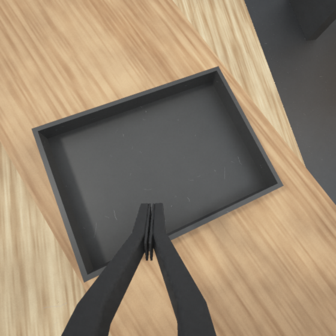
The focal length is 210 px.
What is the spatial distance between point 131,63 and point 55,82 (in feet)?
0.271

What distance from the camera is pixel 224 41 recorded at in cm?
25.2

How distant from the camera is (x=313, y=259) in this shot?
20.1 centimetres

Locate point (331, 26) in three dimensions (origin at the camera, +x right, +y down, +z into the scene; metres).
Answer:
(1.069, -0.928, 1.354)

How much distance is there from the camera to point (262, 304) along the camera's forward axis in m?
0.187

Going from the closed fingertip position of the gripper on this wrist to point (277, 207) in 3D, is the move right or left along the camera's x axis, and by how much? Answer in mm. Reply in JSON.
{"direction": "right", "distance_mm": 119}

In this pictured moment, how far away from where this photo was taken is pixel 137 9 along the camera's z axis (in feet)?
0.809

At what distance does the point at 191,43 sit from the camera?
9.58 inches

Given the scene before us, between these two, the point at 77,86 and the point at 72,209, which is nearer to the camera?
the point at 72,209

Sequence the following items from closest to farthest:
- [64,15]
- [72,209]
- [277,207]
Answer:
1. [72,209]
2. [277,207]
3. [64,15]

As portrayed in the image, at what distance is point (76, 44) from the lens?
0.748ft

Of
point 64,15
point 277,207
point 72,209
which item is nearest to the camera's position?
point 72,209

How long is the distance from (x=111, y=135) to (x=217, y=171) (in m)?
0.112

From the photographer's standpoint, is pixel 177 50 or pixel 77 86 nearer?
pixel 77 86

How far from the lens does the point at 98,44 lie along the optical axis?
23.1 centimetres

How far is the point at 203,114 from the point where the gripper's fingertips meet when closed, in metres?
0.136

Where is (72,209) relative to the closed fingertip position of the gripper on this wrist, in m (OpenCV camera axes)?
(-0.076, 0.012, 0.062)

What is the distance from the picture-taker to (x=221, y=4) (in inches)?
10.41

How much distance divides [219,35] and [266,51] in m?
1.261

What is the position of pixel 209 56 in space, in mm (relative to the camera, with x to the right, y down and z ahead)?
(49, -131, 242)

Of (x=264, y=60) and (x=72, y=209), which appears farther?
(x=264, y=60)

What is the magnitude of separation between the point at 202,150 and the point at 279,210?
0.098m

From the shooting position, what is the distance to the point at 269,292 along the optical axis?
0.624 feet

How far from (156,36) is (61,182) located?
193 mm

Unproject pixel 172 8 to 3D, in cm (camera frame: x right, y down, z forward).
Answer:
(0.5, -19.4, 25.2)

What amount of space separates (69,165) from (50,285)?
0.105 metres
